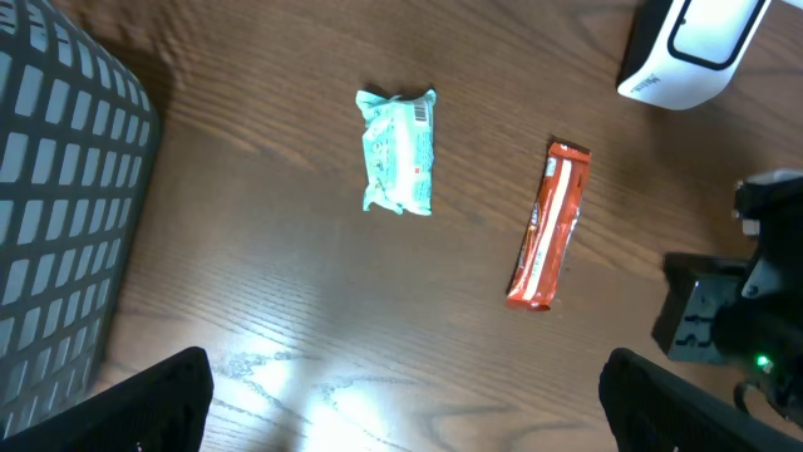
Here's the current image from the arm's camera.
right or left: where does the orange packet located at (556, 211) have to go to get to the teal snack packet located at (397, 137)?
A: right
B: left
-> B
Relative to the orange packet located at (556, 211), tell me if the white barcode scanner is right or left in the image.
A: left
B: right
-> B
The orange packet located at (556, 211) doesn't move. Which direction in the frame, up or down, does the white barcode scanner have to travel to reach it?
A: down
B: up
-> A
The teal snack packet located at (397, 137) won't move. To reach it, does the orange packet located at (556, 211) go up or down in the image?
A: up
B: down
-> A
